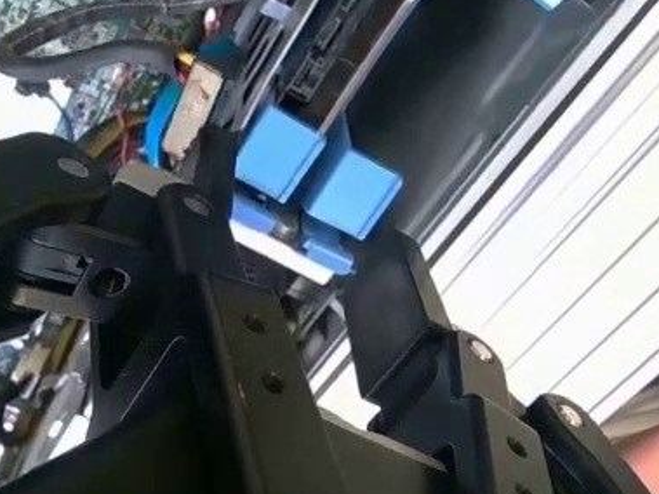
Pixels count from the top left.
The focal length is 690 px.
The spot at 315,16 and the spot at 19,13: which one is nearer to the camera?

The spot at 315,16.

I'd like to know which is nearer the camera: the spot at 585,465 or the spot at 470,61.

The spot at 585,465.

Could you check which is nearer to the camera, the spot at 160,183 or the spot at 33,416?

The spot at 160,183.

I'd like the distance from the camera to the spot at 127,220.

11.5 centimetres.

If you measured straight from the spot at 160,183 to the spot at 33,416 with a ruler, what would you get?

31.7 centimetres.

Distance from the spot at 585,465 to the spot at 470,61?

18.5 centimetres.

